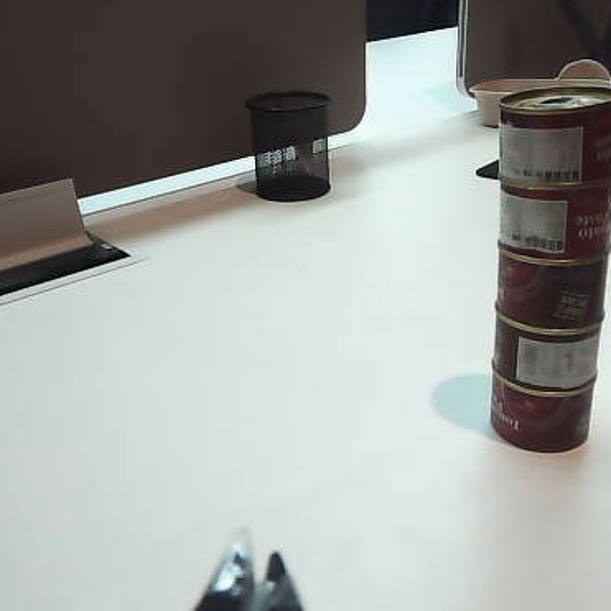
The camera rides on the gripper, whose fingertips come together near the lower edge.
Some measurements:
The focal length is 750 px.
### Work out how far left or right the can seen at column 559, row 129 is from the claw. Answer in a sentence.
To line the gripper up with the can seen at column 559, row 129, it needs to move 0.11 m to the right.

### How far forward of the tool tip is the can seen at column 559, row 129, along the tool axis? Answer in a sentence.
The approach-axis offset between the TCP and the can seen at column 559, row 129 is 0.25 m.

